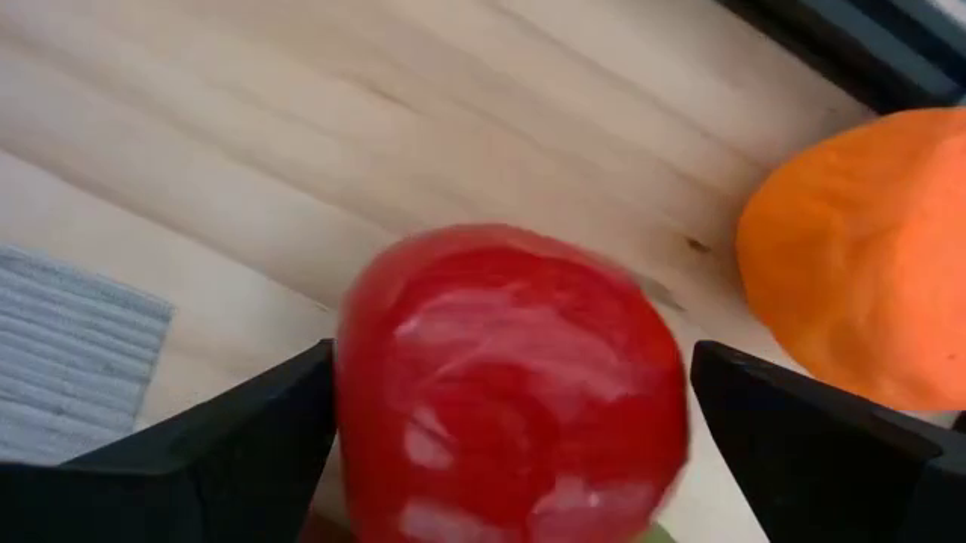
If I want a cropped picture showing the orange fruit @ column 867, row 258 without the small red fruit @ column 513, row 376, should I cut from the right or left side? Left
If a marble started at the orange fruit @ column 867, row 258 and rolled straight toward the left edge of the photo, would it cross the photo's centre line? Yes
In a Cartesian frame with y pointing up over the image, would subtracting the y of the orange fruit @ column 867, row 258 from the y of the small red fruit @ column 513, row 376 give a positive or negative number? Negative
